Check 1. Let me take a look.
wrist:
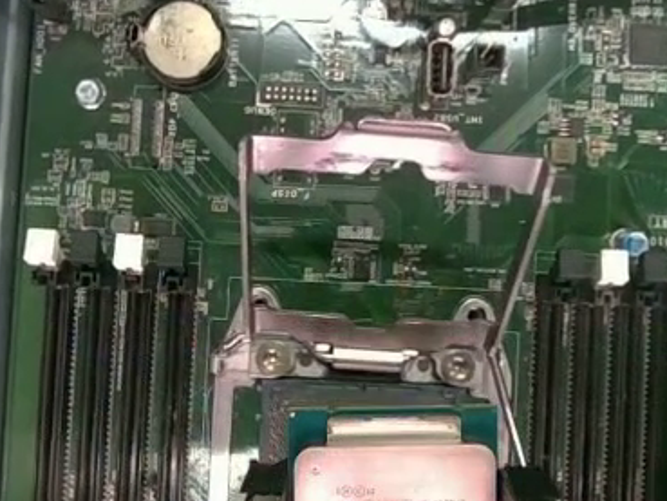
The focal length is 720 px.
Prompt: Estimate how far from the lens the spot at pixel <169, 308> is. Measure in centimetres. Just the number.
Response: 18.7

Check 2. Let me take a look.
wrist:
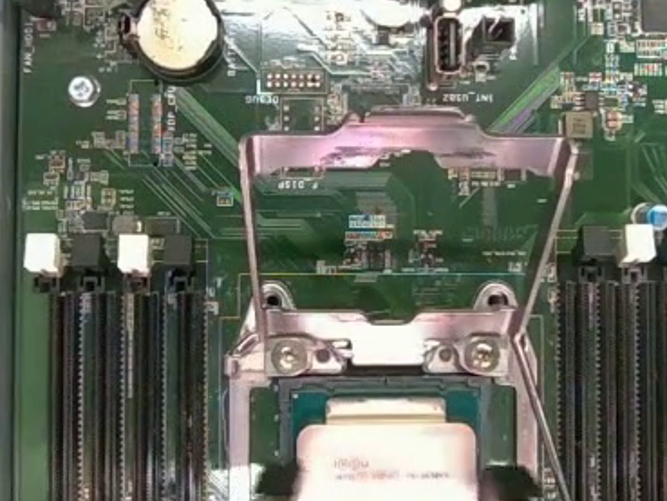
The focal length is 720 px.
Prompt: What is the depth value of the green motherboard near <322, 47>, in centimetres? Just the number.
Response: 18.1

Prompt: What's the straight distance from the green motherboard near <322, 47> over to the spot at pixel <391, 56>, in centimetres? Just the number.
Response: 1.8

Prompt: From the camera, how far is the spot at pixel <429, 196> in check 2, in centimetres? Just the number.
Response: 18.2

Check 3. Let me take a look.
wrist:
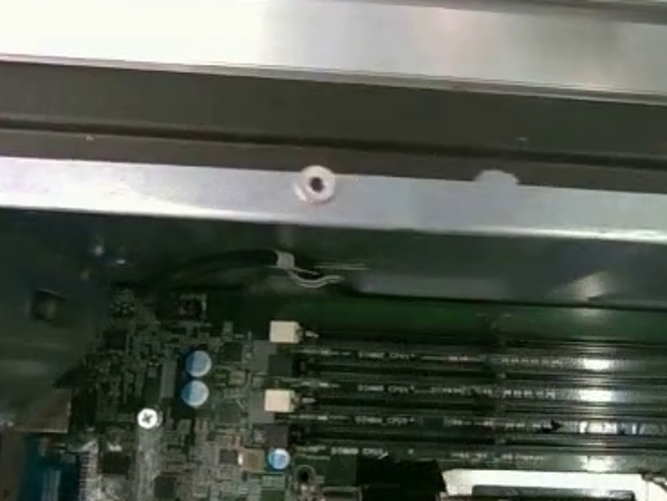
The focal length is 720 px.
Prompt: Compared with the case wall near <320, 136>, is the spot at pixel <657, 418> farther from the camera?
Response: yes

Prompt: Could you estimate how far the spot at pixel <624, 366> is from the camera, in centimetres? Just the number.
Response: 23.9

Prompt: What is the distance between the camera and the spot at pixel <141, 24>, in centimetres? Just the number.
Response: 27.8

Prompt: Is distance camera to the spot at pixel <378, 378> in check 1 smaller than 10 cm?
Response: no

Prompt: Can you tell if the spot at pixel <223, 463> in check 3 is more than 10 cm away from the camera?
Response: yes

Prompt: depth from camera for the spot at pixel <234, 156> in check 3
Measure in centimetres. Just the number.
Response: 9.2

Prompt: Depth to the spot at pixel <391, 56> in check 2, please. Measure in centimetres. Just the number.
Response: 18.1

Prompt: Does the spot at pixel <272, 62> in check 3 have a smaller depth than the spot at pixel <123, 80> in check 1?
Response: no

